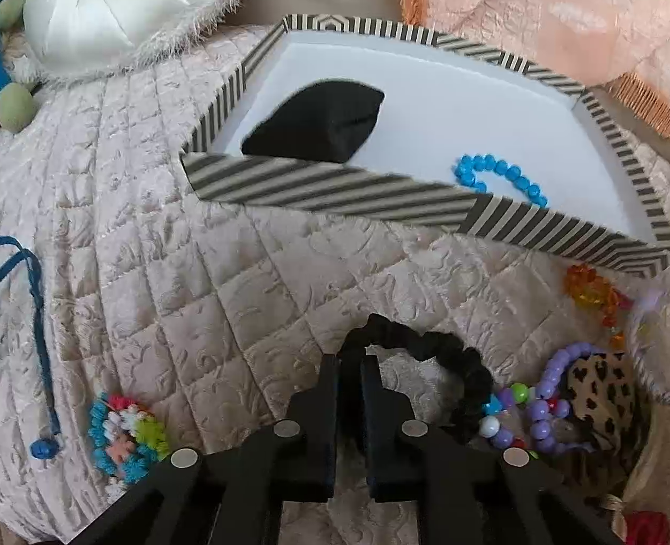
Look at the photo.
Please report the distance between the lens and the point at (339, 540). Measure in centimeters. About 9.5 centimeters from the camera.
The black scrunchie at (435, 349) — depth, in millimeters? Estimated at 132 millimeters.
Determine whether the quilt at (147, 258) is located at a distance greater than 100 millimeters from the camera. yes
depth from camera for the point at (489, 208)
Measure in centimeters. The camera is 14.6 centimeters from the point at (489, 208).
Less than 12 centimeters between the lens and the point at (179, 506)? yes
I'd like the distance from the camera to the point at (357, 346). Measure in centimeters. Depth: 12.9 centimeters.
